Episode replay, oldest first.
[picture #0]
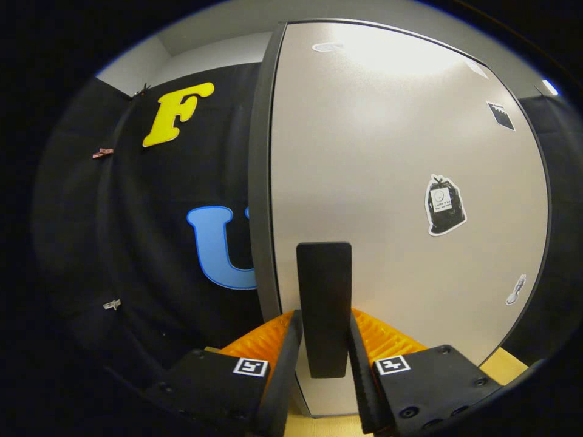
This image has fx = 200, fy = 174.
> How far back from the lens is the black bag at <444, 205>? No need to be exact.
around 6 inches
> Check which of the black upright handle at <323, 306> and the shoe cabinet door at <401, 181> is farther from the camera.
the shoe cabinet door
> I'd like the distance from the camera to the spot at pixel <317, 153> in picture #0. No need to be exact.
around 6 inches
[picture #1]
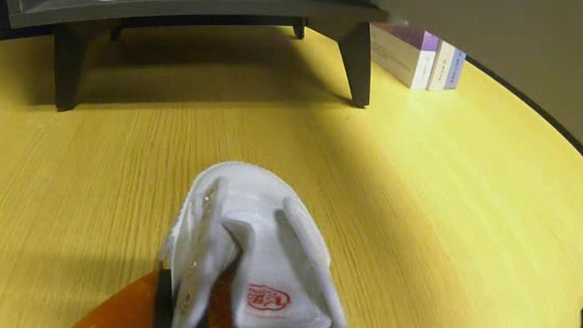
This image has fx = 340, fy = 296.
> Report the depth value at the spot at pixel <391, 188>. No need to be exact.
around 11 inches
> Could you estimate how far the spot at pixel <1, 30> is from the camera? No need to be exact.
around 17 inches
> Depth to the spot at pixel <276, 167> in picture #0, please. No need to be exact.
around 6 inches
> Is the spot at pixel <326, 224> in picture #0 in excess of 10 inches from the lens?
no
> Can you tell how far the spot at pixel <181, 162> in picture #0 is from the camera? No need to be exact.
around 24 inches
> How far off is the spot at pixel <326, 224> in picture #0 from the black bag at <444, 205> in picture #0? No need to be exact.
around 4 inches
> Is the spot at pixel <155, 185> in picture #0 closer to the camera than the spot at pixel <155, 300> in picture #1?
no
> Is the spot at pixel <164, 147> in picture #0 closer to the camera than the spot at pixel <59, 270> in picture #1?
no
